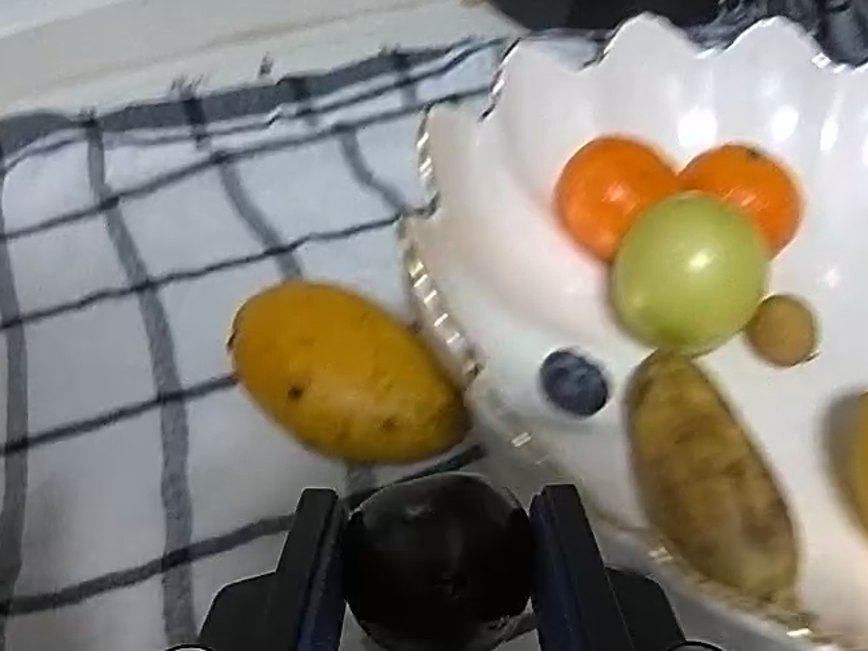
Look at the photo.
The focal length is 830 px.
1. Which way should the gripper drift, left or right, to bump into the green apple? Format: JSON
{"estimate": "right"}
2. For the slowest grab of the green apple, should the gripper parked at the right or left edge of the picture be used? Format: JSON
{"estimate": "left"}
